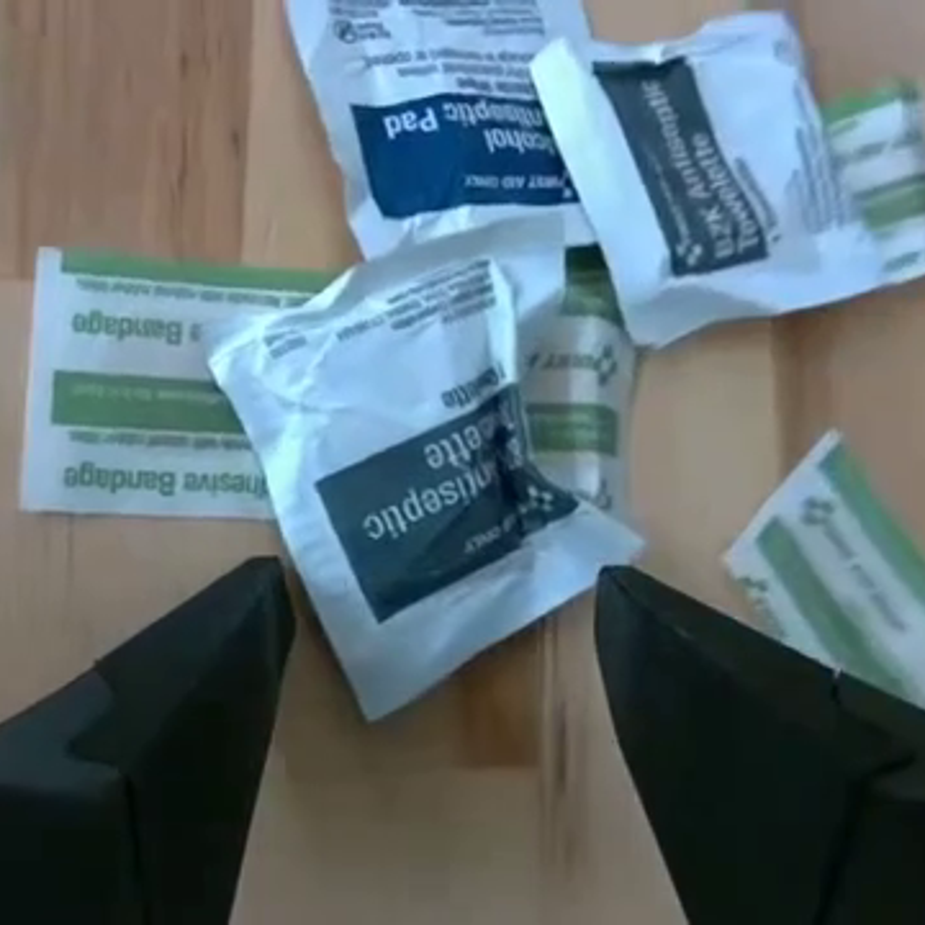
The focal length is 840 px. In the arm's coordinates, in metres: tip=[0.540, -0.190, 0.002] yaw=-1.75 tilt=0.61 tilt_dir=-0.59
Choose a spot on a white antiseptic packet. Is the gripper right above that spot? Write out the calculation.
White antiseptic packet: pixel (420, 489)
Going straight down, the gripper lands at: (447, 614)
Offset right in the image ~ -0.005 m
Offset up in the image ~ 0.015 m
Image right, in the arm's axes = (cos(yaw), sin(yaw)) = (cos(-1.75), sin(-1.75)) = (-0.178, -0.984)
Image up, in the arm's axes = (-sin(yaw), cos(yaw)) = (0.984, -0.178)
Move = offset right * image right + offset up * image up = -0.005 * (-0.178, -0.984) + 0.015 * (0.984, -0.178) = (0.016, 0.002) m
Target = tip + move = (0.540, -0.190) + (0.016, 0.002) = (0.556, -0.188) m
Length of the move = sqrt(0.016**2 + 0.002**2) = 0.016 m
Lined up (within 0.02 m)? 0.016 < 0.02, so yes
